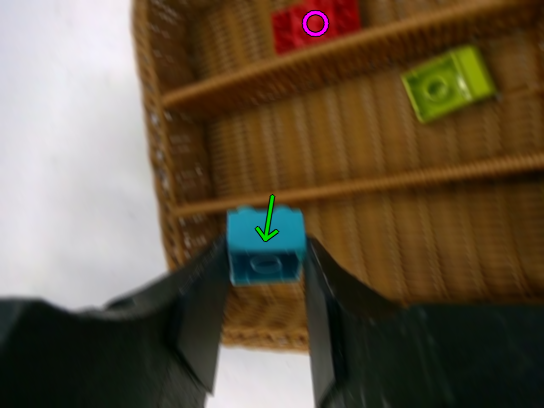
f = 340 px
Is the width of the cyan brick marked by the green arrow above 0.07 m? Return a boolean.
false
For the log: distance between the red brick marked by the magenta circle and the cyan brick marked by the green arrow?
around 0.177 m
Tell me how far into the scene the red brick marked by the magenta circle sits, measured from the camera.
around 0.236 m
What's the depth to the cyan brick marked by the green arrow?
around 0.136 m
